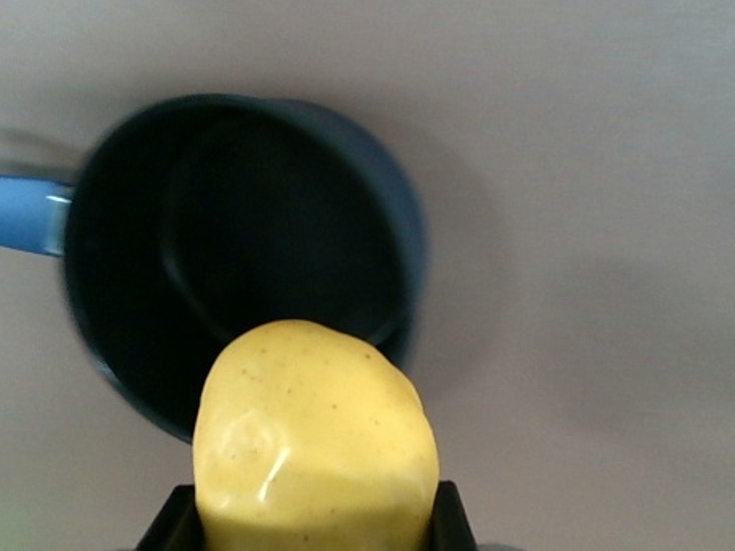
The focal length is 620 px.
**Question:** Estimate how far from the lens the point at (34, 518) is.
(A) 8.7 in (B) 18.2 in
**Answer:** B

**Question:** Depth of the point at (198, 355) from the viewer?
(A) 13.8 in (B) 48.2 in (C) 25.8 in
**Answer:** A

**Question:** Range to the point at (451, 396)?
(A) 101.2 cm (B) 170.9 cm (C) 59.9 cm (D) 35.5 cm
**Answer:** D

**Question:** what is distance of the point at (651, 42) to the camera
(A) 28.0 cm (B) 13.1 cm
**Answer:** A

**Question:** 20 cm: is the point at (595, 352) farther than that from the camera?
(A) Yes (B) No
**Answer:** A

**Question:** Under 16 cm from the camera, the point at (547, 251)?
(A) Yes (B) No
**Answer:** B

